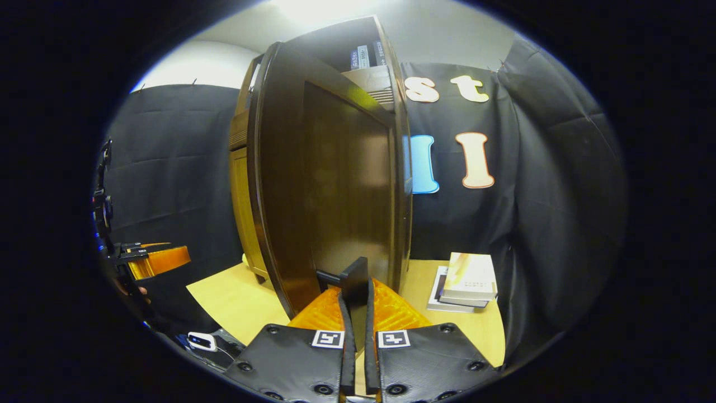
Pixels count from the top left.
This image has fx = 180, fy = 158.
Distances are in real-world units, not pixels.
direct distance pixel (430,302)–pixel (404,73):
1.23 meters
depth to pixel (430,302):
0.47 meters
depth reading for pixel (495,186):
0.68 meters
